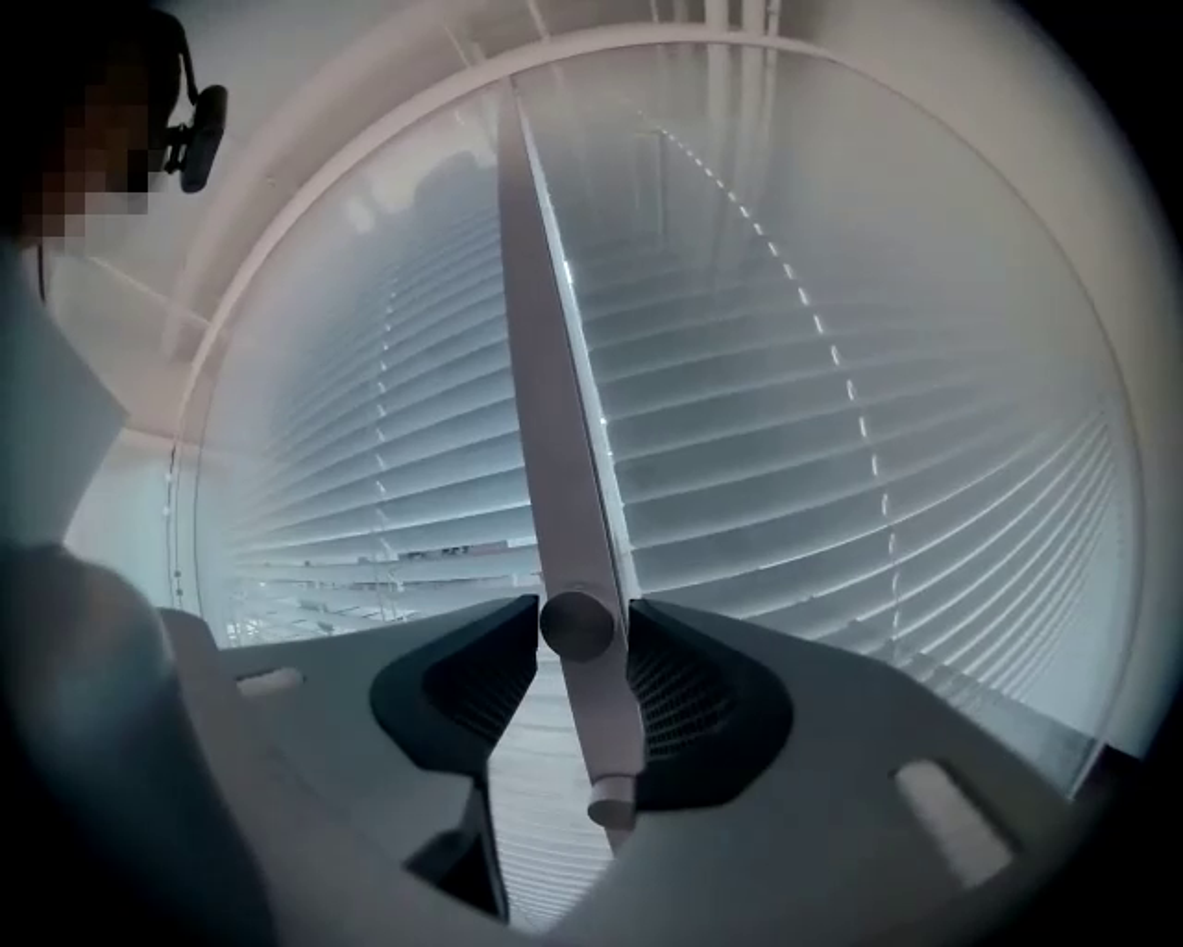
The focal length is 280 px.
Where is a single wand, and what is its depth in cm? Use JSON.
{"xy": [553, 407], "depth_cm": 12.0}
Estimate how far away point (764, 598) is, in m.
0.140
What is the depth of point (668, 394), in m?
0.164
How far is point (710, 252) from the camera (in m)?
0.172
